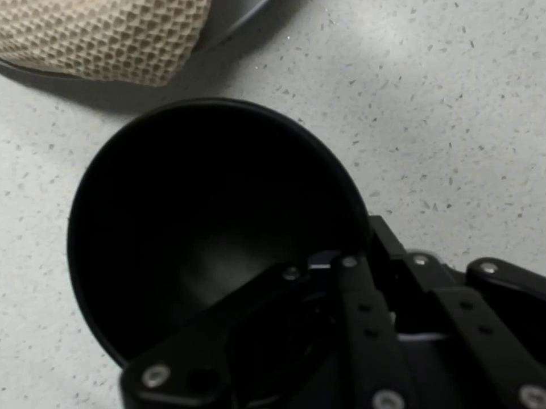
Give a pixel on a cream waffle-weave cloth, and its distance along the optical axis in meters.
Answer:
(99, 45), 0.179 meters

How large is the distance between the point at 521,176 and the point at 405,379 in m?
0.17

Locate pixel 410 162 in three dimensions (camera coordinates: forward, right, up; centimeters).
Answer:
(21.4, 7.1, 2.2)

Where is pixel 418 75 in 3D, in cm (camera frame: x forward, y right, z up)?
(21.0, 7.4, 6.5)

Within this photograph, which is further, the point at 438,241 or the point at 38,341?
the point at 38,341

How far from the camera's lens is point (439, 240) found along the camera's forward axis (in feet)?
0.71

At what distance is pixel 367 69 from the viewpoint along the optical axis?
212 millimetres

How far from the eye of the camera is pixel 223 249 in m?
0.20

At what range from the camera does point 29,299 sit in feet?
0.80

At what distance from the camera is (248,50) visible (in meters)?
0.22

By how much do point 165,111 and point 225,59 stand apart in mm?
78

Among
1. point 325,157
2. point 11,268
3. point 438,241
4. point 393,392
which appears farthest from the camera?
point 11,268

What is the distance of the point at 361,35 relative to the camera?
211 mm

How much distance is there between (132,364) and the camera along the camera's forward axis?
9.0cm

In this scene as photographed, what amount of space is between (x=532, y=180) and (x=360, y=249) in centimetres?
12.6

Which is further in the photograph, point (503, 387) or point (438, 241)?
point (438, 241)

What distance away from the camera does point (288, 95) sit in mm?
217

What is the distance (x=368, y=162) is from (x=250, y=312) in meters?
0.13
